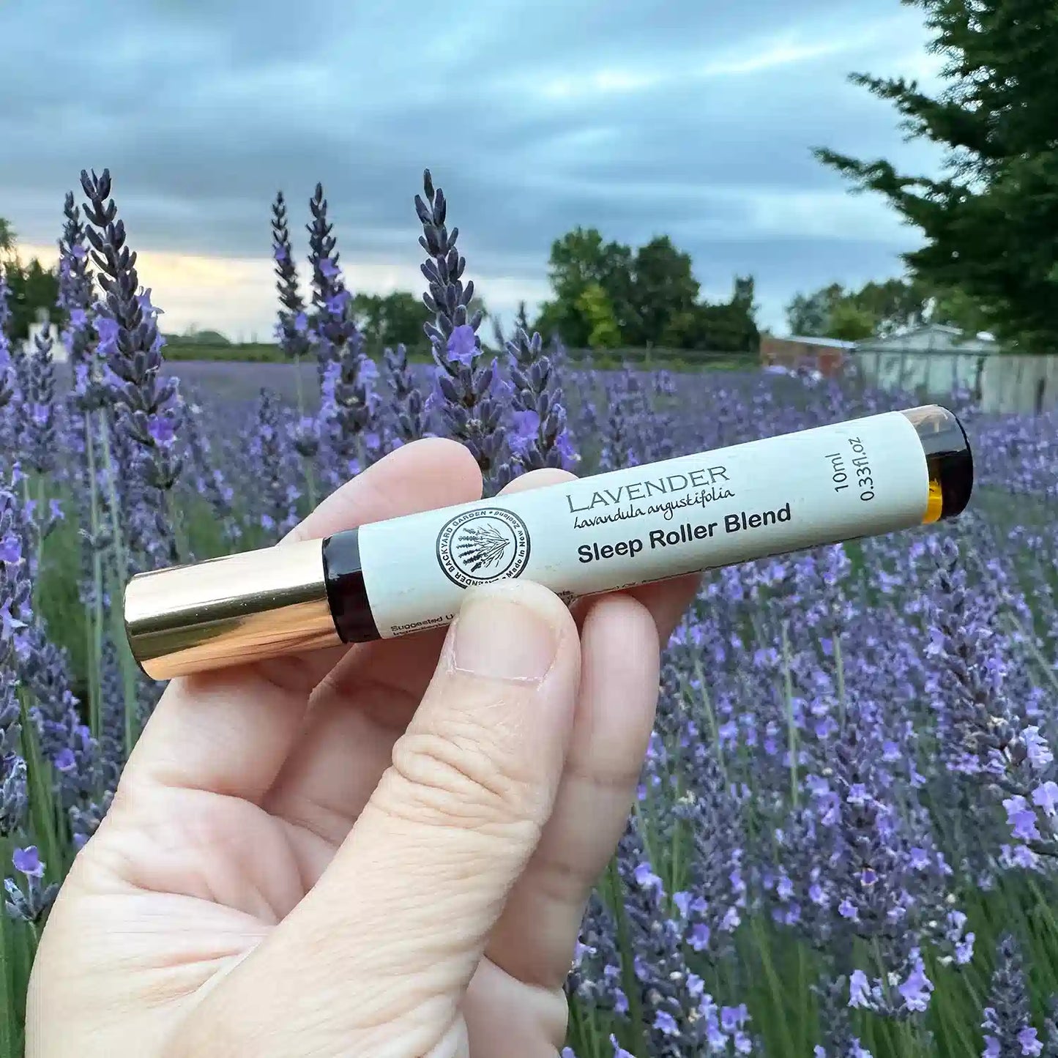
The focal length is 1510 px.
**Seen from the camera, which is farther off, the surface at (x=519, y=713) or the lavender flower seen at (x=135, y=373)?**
the lavender flower seen at (x=135, y=373)

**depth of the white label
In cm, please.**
16.6 centimetres

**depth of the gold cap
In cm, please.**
16.2 centimetres

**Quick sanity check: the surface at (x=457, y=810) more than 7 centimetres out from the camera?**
yes

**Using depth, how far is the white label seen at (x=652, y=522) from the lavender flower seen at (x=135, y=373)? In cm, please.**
8.9 centimetres

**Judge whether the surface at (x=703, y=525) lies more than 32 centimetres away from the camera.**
no

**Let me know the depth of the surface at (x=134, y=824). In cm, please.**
16.1 centimetres

